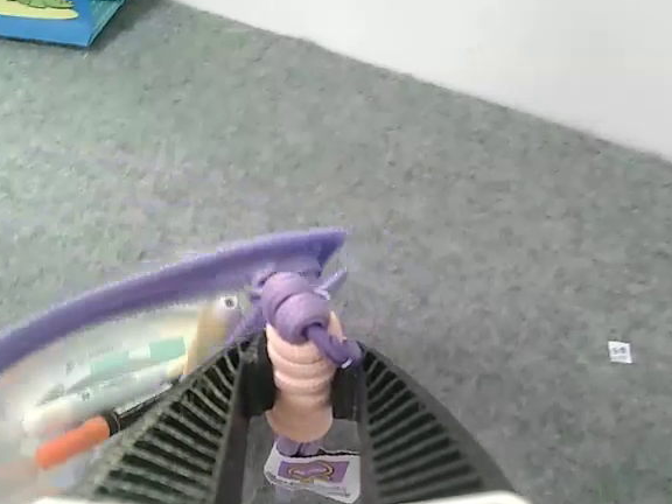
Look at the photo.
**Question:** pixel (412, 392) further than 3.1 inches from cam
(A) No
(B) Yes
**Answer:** B

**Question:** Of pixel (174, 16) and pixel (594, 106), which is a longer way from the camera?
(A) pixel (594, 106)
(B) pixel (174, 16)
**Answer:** B

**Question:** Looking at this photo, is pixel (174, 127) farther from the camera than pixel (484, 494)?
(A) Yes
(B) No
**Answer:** A

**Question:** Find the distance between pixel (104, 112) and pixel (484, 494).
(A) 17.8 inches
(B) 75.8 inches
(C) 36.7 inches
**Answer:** A

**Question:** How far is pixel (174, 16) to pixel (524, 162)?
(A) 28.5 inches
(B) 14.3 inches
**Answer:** B

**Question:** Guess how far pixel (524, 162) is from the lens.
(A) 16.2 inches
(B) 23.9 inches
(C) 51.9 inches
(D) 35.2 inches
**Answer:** A

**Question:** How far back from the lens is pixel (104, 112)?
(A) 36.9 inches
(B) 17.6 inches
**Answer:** B

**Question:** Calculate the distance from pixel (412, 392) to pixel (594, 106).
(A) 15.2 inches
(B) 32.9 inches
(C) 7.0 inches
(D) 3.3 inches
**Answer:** A

